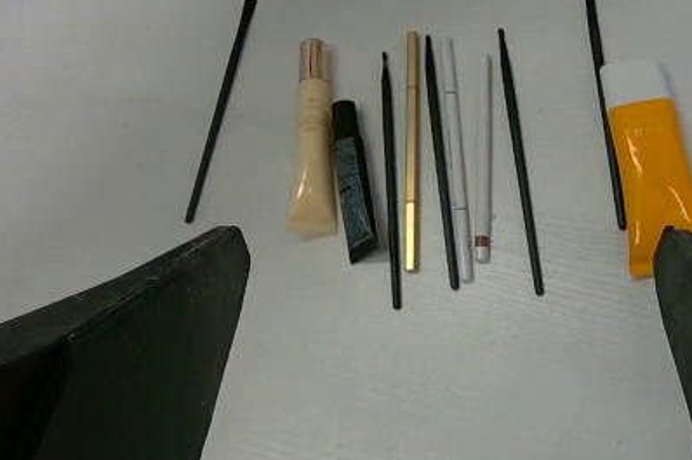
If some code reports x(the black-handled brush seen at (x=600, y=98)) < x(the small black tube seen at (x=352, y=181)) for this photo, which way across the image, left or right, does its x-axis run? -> Left
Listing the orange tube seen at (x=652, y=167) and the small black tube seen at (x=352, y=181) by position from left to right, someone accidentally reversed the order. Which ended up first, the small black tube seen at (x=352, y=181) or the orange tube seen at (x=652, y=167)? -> The orange tube
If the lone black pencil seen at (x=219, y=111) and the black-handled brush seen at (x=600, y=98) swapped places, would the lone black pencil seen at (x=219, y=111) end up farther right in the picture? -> Yes
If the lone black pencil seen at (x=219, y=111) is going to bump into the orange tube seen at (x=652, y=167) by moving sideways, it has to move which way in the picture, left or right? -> Right
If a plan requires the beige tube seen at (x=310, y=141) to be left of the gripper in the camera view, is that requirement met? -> Yes
